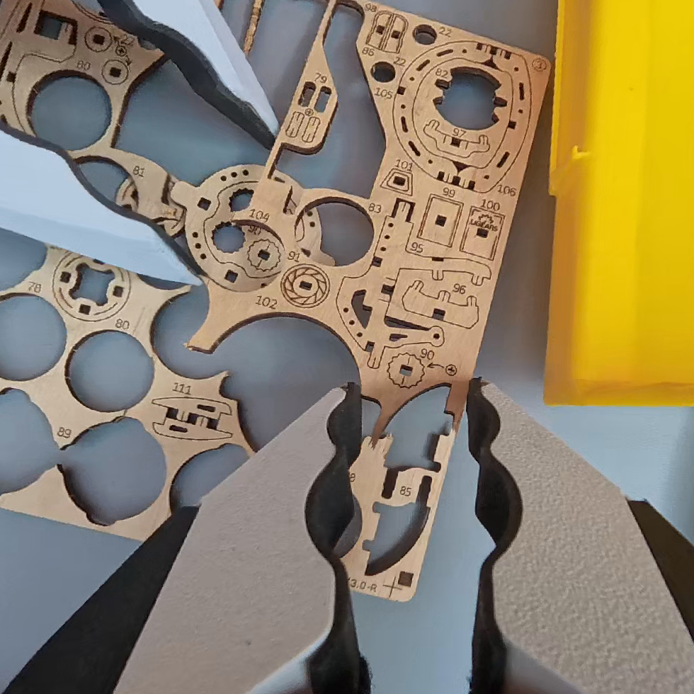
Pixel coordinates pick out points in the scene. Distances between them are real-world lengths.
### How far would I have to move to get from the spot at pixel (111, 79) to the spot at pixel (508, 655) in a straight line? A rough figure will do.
20 centimeters

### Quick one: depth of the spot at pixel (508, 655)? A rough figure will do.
6 centimeters

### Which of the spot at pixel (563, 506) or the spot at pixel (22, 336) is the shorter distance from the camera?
the spot at pixel (563, 506)

